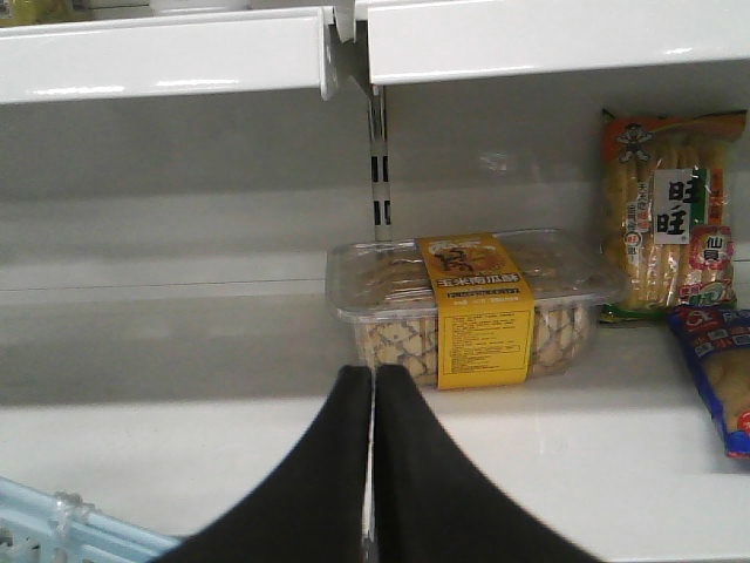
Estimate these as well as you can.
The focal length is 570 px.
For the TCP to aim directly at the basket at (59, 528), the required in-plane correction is 14.4 cm left and 13.5 cm down.
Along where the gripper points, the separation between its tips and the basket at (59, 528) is 10.2 cm.
